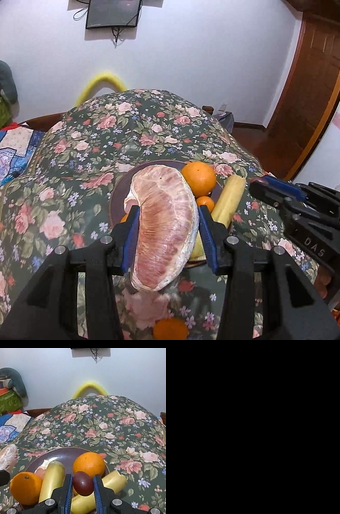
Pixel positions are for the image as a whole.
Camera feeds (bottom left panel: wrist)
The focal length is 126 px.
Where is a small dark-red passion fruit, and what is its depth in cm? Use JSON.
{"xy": [83, 483], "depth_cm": 10.9}
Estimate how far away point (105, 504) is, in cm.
7.7
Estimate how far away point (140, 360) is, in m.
0.952
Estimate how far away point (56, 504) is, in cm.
7.5
